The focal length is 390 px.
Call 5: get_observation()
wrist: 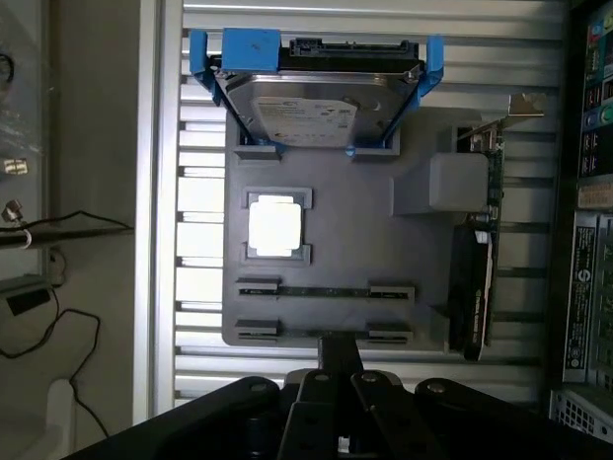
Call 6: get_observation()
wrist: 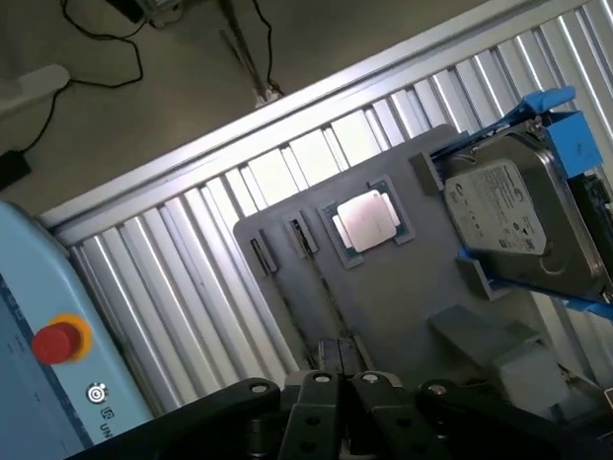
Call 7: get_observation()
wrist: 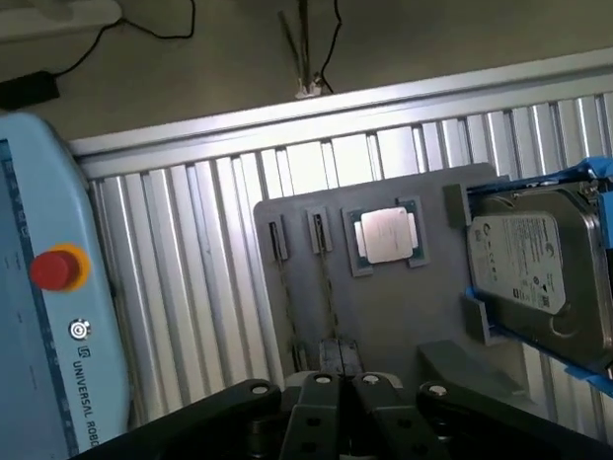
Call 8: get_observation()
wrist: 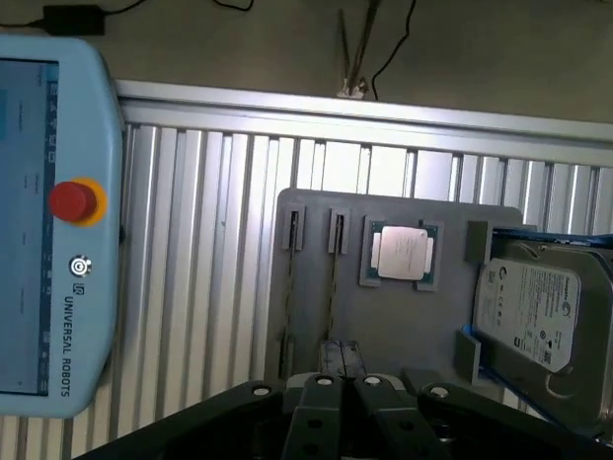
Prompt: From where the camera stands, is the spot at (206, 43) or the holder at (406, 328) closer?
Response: the holder at (406, 328)

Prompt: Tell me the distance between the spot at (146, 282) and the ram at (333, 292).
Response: About 16.5 centimeters.

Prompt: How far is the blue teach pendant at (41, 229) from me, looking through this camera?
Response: Roughly 30.1 centimeters.

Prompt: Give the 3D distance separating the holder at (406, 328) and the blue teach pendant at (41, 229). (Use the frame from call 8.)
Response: About 30.5 centimeters apart.

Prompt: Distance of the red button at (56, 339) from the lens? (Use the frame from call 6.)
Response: Estimated at 28.2 centimeters.

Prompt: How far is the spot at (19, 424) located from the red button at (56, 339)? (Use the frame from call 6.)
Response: About 9.4 centimeters, straight-line.

